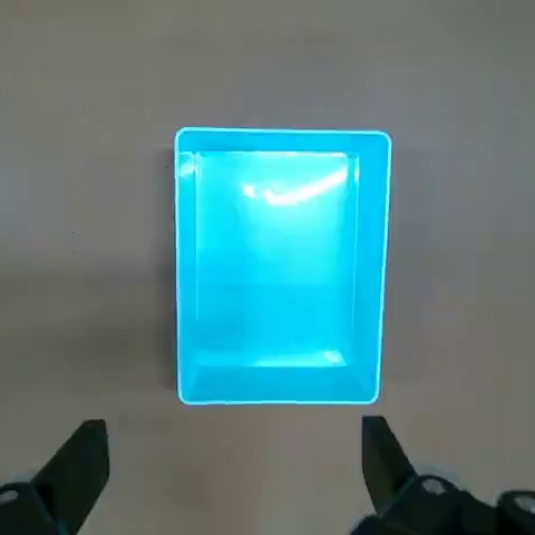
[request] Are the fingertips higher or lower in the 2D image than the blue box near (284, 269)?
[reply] Lower
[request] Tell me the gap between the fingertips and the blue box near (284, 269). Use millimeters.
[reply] Approximately 440mm
